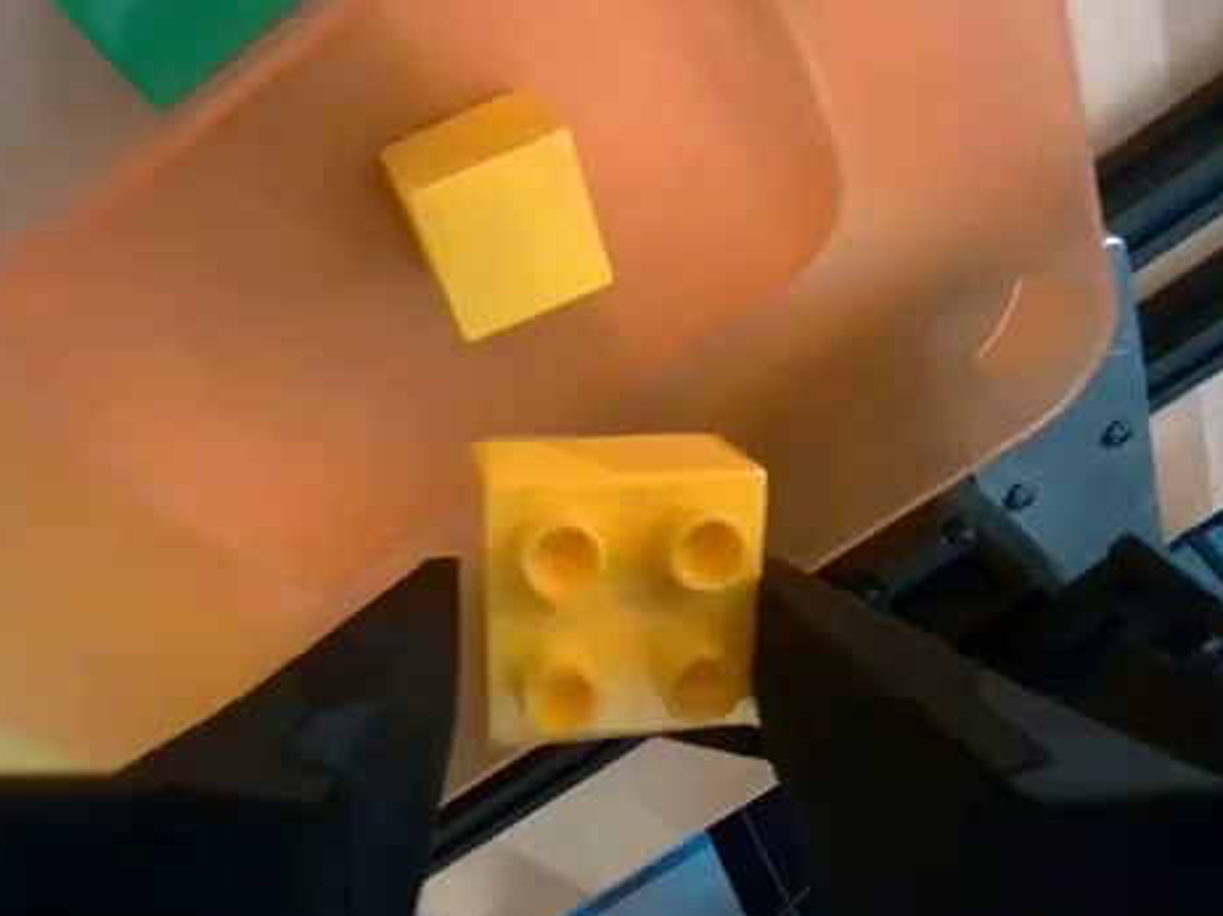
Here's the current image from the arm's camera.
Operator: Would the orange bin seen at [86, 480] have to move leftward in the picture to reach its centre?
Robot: No.
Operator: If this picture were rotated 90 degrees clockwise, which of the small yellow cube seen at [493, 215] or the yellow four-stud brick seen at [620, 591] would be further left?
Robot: The yellow four-stud brick.
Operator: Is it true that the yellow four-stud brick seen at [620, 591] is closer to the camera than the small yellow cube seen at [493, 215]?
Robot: Yes.
